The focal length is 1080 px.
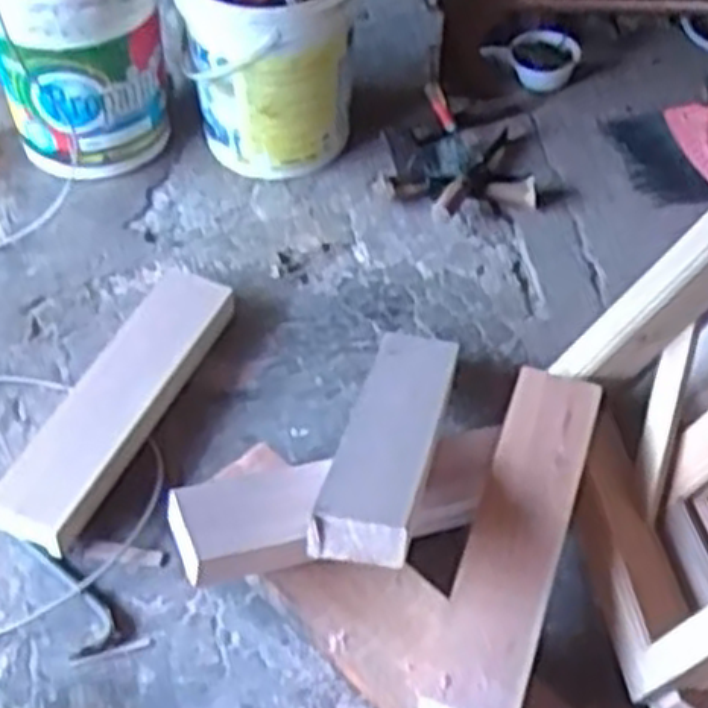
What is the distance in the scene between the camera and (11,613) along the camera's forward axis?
140.3cm

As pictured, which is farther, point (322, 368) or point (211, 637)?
point (322, 368)

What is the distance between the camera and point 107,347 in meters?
1.68

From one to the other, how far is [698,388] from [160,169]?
0.99m

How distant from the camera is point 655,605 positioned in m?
1.35

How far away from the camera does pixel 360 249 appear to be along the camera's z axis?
1835mm

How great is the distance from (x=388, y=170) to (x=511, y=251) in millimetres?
272

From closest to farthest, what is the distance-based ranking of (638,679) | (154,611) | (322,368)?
1. (638,679)
2. (154,611)
3. (322,368)

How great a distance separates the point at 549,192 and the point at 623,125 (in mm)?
232

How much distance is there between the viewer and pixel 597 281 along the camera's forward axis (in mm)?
1810

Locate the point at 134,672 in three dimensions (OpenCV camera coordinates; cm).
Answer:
(-27.6, 40.1, 136.8)

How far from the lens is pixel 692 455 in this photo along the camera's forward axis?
145.6cm

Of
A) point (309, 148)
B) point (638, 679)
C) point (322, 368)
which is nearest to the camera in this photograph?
point (638, 679)

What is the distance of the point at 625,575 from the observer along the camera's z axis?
4.501 ft

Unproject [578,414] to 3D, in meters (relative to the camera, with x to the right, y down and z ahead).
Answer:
(0.307, 0.082, 1.479)

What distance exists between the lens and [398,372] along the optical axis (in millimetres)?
1543

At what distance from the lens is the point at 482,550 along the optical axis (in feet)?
4.54

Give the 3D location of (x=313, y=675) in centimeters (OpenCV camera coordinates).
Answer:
(-5.1, 40.9, 137.8)

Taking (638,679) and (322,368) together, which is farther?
(322,368)

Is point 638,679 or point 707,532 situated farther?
point 707,532

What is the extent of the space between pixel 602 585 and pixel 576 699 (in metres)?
0.15

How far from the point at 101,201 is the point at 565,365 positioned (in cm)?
85.2

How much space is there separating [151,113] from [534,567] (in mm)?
1026
